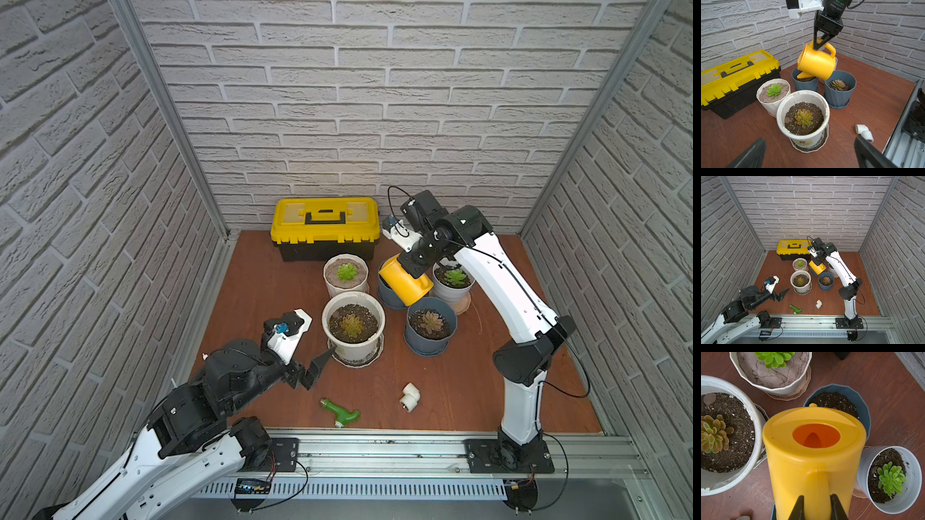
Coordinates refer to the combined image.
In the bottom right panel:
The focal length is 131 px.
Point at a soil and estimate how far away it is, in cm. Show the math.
Pixel: (831, 400)
Edges: (811, 396), (856, 408)
Apparent size = √((856 − 811)² + (408 − 396)²) = 47 px
True size ≈ 10.1 cm
Depth = focal length × true size / apparent size = 131 × 10.1 / 47 = 28.2 cm
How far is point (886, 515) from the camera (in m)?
0.411
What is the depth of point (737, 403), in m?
0.244
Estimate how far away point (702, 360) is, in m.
0.322
